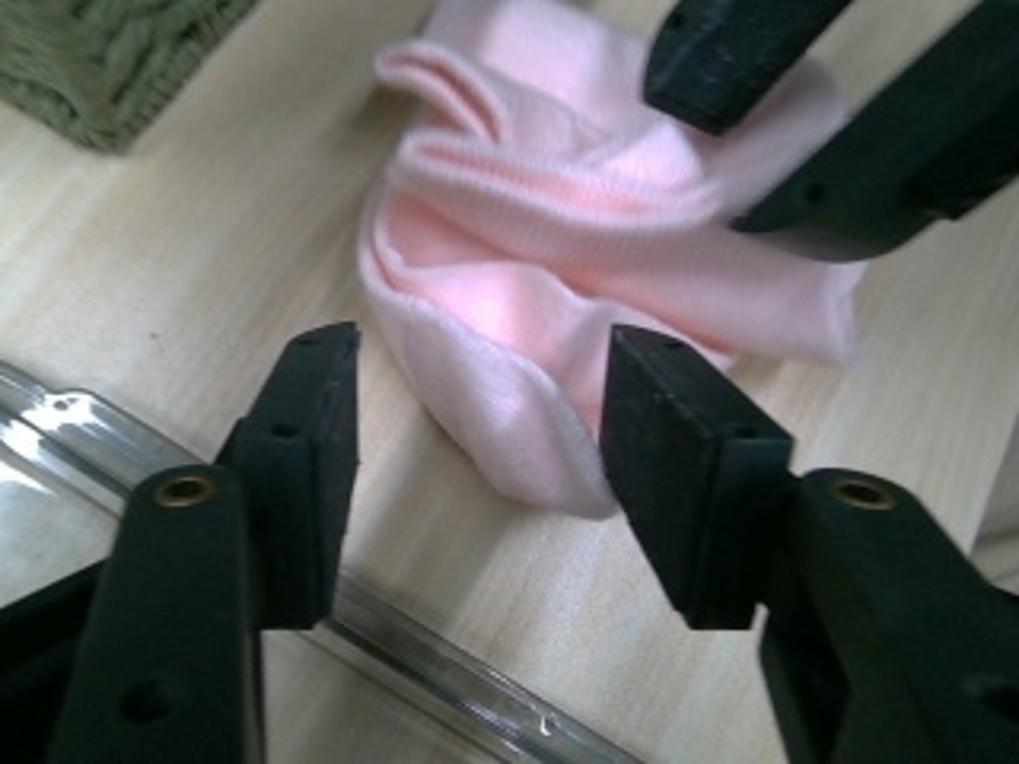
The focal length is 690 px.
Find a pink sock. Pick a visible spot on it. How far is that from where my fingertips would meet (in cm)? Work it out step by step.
Where the fingertips would meet: pixel (497, 394), depth ≈ 11.2 cm
Pink sock: pixel (555, 202), depth ≈ 10.3 cm
Ahead = object depth - fingertip depth = 10.3 - 11.2 = -0.9 cm
Right of the fingertips ≈ 0.8 cm
Down from the fingertips ≈ -2.9 cm
Total distance = √(ahead² + right² + down²) = √((-0.9)² + 0.8² + (-2.9)²) = 3.1 cm
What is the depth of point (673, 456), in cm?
7.5
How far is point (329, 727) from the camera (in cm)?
11.9
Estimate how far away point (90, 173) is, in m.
0.137
